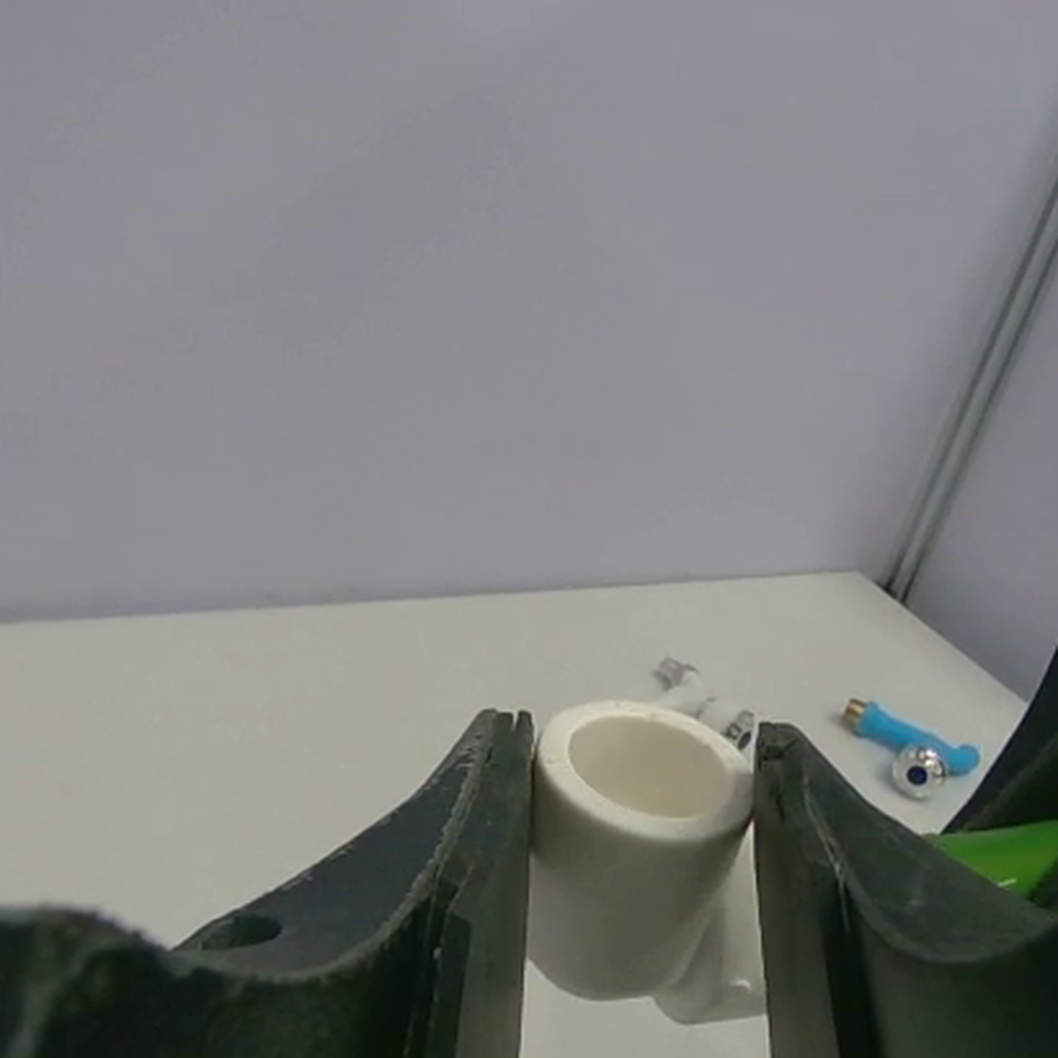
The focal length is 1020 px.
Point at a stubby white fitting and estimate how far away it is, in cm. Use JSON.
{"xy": [612, 883], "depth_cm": 13.4}
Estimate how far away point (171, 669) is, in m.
0.632
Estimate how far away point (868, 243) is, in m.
0.837
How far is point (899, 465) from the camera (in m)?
1.014
